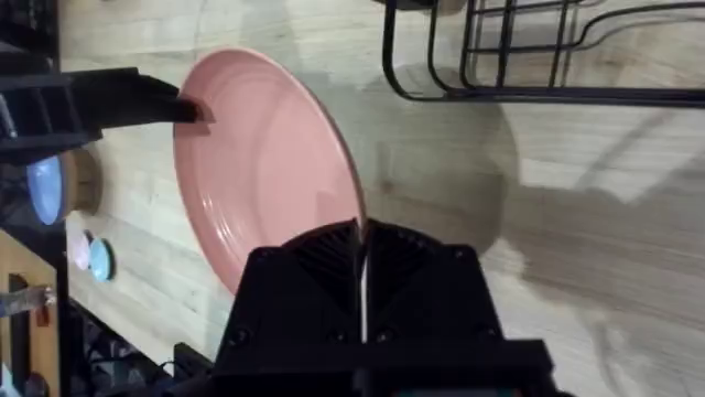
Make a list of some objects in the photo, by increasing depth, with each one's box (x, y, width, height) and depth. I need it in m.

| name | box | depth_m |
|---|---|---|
| black wire dish rack | [382, 0, 323, 108] | 0.295 |
| light blue cup | [90, 238, 23, 44] | 0.734 |

